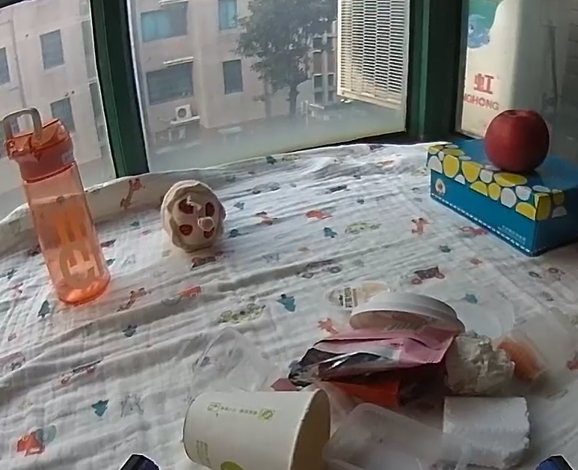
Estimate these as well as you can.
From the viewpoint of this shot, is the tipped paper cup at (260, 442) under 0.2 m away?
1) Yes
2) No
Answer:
2
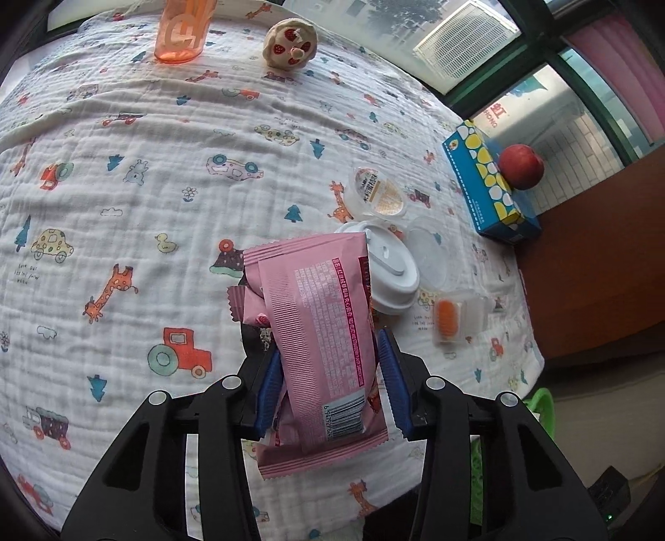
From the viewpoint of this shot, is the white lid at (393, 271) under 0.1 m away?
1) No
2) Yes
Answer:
1
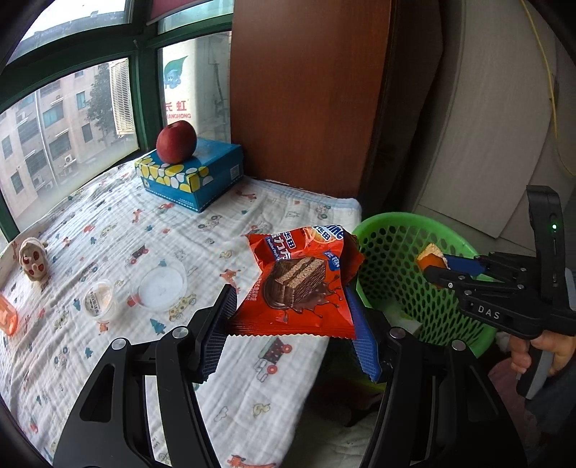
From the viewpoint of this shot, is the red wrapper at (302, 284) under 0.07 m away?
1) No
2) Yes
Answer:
1
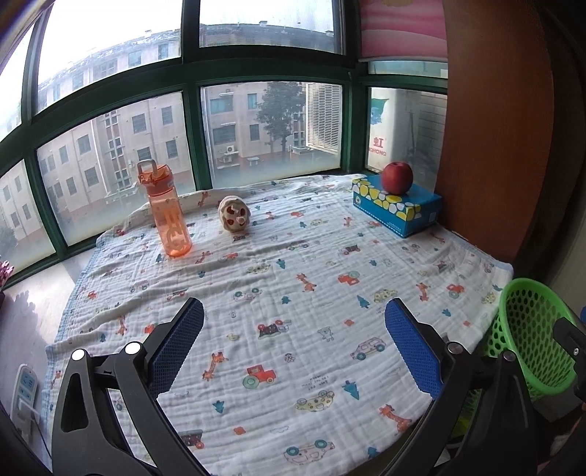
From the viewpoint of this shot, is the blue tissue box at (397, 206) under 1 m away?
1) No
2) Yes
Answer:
2
